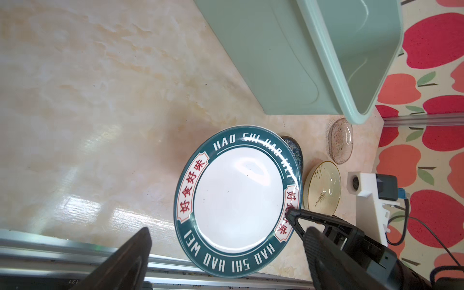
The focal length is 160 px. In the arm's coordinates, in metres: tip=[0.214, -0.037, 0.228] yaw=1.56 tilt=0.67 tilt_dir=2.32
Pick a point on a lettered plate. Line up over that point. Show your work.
Lettered plate: at (235, 200)
Spot straight below the gripper: (182, 189)
Gap right in the picture ≈ 0.073 m
Gap up in the picture ≈ -0.027 m
Picture right, in the arm's axes = (cos(yaw), sin(yaw)) = (cos(1.56), sin(1.56)) = (0.011, 1.000)
Picture up, in the arm's axes = (-sin(yaw), cos(yaw)) = (-1.000, 0.011)
Move = gap right × picture right + gap up × picture up = 0.073 × (0.011, 1.000) + (-0.027) × (-1.000, 0.011) = (0.028, 0.073) m
Target = tip + move = (0.214, -0.037) + (0.028, 0.073) = (0.242, 0.036) m
Distance to move = √(0.028² + 0.073²) = 0.078 m
Lined up before the move (within 0.02 m)? 0.078 ≥ 0.02, so no
